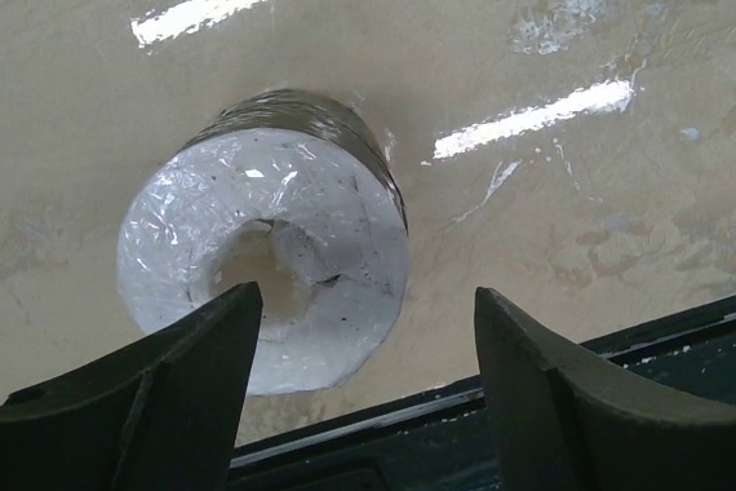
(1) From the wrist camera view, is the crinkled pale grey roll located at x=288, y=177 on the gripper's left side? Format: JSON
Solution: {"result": true}
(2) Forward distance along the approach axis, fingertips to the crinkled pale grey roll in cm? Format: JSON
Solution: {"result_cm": 3.2}
